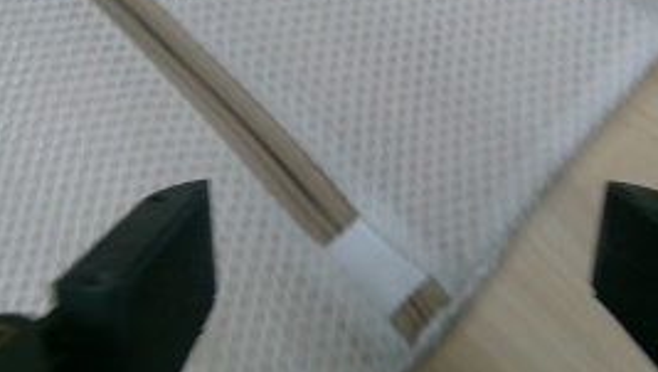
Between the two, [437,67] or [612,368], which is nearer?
[612,368]

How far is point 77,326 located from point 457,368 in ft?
0.324

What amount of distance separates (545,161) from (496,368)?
0.058 m

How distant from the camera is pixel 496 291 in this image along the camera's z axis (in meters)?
0.140

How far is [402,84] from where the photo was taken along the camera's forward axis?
156 mm

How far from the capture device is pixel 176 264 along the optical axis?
79 mm

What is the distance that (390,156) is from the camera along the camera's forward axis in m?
0.150

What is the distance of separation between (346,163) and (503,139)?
0.149 feet

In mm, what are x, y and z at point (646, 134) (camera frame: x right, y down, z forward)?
(93, -15, 151)

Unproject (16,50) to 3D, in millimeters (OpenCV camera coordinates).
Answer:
(-93, -41, 164)

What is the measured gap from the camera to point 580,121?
15.0cm

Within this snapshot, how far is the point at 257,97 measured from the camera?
0.156m

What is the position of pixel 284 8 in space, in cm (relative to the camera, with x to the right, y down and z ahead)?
(-1.3, -5.4, 16.3)

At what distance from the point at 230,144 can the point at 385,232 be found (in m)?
0.050

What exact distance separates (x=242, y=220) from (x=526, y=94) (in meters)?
0.089

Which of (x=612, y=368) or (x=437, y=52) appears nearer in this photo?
(x=612, y=368)

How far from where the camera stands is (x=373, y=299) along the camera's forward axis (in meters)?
0.140

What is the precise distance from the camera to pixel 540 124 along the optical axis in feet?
0.495

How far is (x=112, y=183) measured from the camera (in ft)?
0.494

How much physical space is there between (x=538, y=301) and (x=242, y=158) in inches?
3.50
